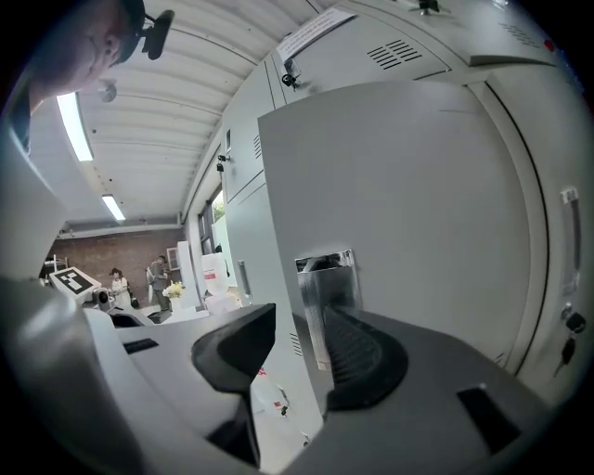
What's the straight distance from pixel 261,247 over to the door at 399,185?
A. 268mm
B. 462mm
Answer:
A
What's the straight distance from pixel 367,249 over to the recessed metal handle at 323,278?
A. 86mm
B. 19mm
C. 183mm
D. 40mm
Answer:
D
What's the straight distance from pixel 342,243 over to pixel 389,313?
A. 75mm
B. 134mm
C. 42mm
Answer:
A
What's the straight distance from pixel 358,189 over to pixel 377,151?
Answer:
32mm
In this picture, how far from the camera is pixel 342,243?
A. 28mm
B. 105mm
C. 54mm
Answer:
B
What's the range from the camera to the door at 399,185?
A. 294mm
B. 121mm
C. 189mm
D. 78mm
Answer:
D
